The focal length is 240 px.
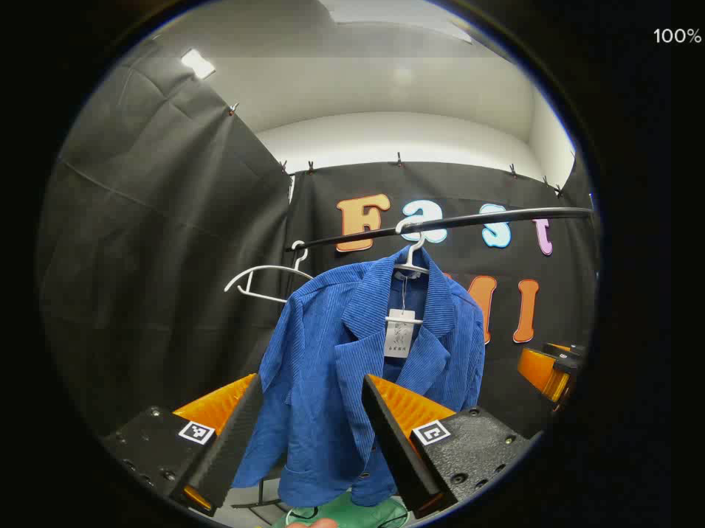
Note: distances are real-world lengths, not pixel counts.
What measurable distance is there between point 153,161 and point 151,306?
488 mm

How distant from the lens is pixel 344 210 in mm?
1118

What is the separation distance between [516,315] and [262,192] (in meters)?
1.31

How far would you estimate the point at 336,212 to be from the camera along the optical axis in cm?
112.6

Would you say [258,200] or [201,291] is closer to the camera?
[201,291]

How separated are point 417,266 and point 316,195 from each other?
90.7 cm

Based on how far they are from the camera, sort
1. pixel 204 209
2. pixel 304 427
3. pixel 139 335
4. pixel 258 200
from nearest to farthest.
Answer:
pixel 304 427 → pixel 139 335 → pixel 204 209 → pixel 258 200

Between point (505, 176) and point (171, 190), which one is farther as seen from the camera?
point (505, 176)

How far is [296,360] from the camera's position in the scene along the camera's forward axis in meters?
0.31

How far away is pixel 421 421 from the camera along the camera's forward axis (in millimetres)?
86

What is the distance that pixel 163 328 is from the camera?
508 mm

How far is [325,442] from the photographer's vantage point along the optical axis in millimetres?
265

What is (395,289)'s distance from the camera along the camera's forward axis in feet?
1.36

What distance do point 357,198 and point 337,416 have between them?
104.3 centimetres

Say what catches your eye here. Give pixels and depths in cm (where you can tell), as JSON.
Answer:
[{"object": "green laundry hamper", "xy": [353, 515]}, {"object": "black rail", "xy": [472, 220], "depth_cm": 35.3}, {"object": "empty white hanger", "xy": [262, 282]}, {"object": "blue corduroy jacket", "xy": [353, 366], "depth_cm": 29.3}]

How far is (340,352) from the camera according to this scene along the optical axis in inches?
12.00

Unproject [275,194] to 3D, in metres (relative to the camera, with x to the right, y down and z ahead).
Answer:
(-0.373, -0.399, 1.082)

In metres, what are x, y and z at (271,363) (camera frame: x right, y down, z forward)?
(-0.121, 0.178, 0.320)
